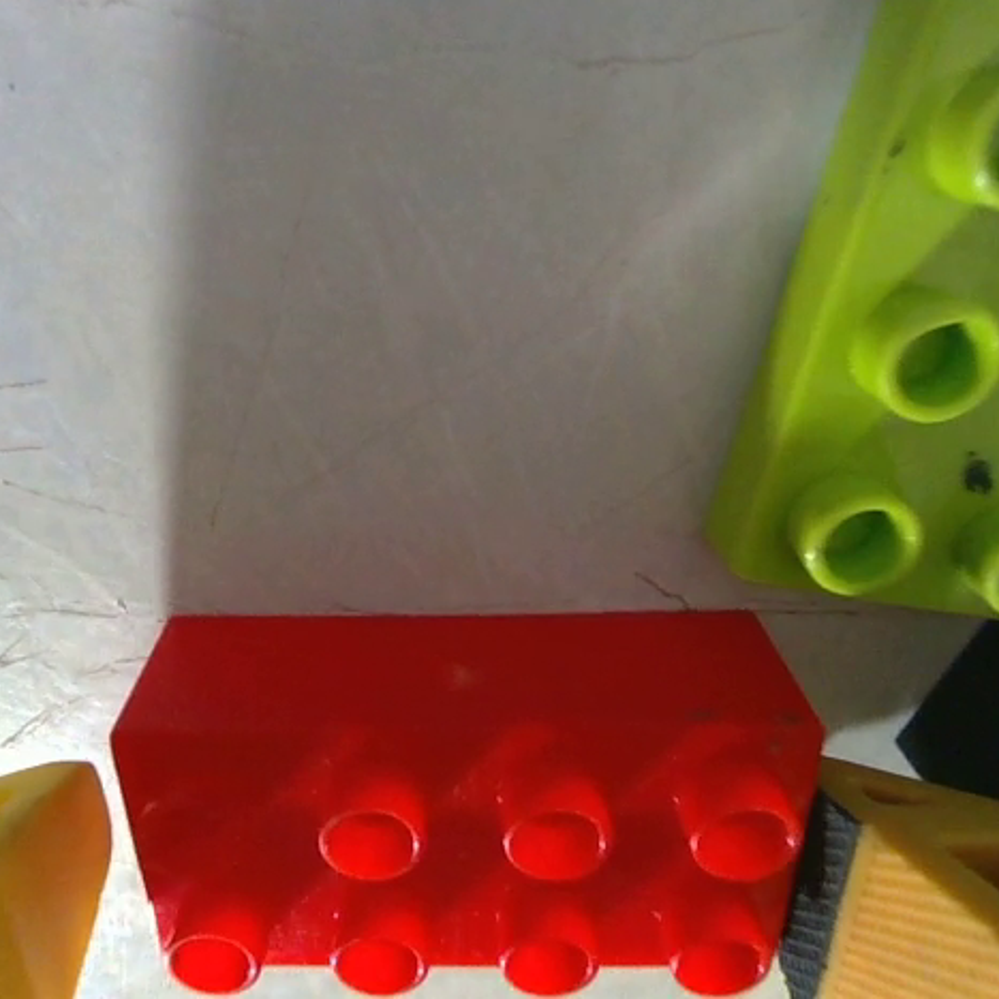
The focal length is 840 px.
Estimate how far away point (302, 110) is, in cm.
7.0
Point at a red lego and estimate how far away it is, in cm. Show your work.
Location: (381, 801)
Edges: (127, 803), (809, 803)
Span in the image = 809 - 127 = 682 px
Actual span ~ 6.2 cm
Depth = focal length * actual span / span in the image = 840 * 6.2 / 682 = 7.6 cm
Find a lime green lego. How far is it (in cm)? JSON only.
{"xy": [920, 463], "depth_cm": 7.0}
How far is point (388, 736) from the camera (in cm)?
7.5
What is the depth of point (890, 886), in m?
0.07
